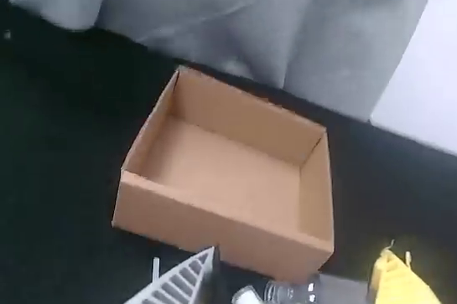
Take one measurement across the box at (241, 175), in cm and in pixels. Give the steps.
Physical size ≈ 16.5 cm
Endpoints: (133, 141), (332, 205)
Size in pixels = sqrt((332 - 133)^2 + (205 - 141)^2) = 209 px
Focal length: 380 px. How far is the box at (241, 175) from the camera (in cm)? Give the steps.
Distance from the camera = focal length * physical size / size in pixels = 380 * 16.5 / 209 = 30.0 cm
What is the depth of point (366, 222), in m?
0.400
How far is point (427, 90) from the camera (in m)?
0.683
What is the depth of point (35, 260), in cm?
24.8
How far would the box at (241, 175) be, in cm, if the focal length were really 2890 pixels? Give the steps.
Distance from the camera = focal length * physical size / size in pixels = 2890 * 16.5 / 209 = 228.2 cm
